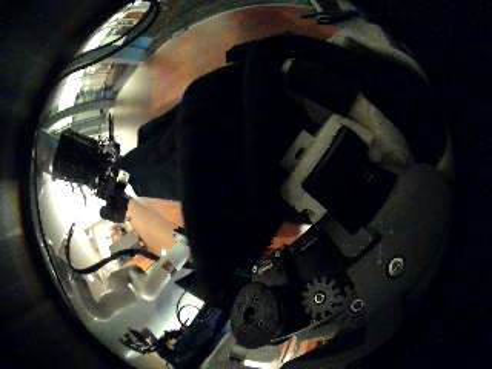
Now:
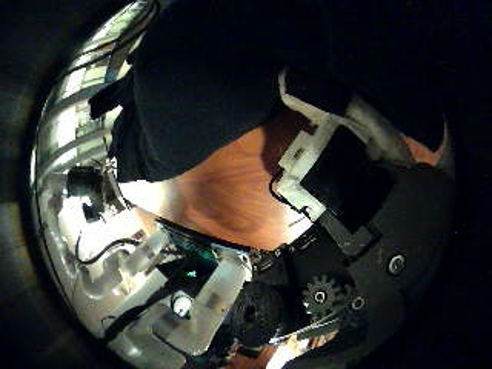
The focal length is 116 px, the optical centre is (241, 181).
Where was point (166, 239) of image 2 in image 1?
[189, 252]
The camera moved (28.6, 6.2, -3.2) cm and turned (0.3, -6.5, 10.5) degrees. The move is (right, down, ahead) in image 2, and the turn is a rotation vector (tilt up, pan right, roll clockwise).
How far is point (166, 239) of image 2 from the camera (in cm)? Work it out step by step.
Same point in image 1: (189, 252)
Lens distortion: too large to triangulate
Depth ≈ 51.7 cm
